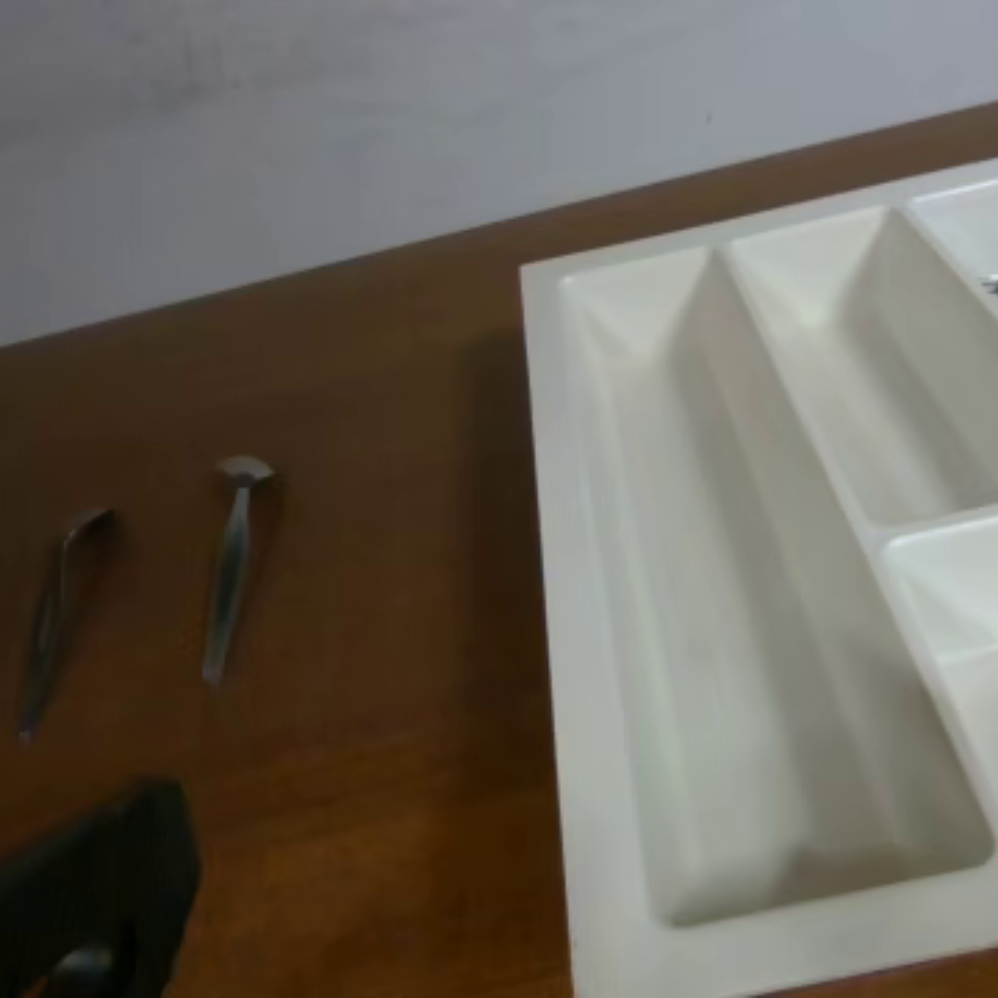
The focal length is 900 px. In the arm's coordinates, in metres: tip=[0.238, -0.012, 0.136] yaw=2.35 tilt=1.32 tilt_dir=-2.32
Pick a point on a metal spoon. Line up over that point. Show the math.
Metal spoon: pixel (245, 469)
Spot straight below the gripper: below the picture
Offset right in the picture ~ -0.209 m
Offset up in the picture ~ 0.284 m
Picture right, in the arm's axes = (cos(yaw), sin(yaw)) = (cos(2.35), sin(2.35)) = (-0.703, 0.711)
Picture up, in the arm's axes = (-sin(yaw), cos(yaw)) = (-0.711, -0.703)
Move = offset right * picture right + offset up * picture up = -0.209 * (-0.703, 0.711) + 0.284 * (-0.711, -0.703) = (-0.055, -0.348) m
Target = tip + move = (0.238, -0.012) + (-0.055, -0.348) = (0.183, -0.360) m
Distance to move = sqrt((-0.055)**2 + (-0.348)**2) = 0.352 m
Lined up already (within 0.02 m)? 0.352 >= 0.02, so no
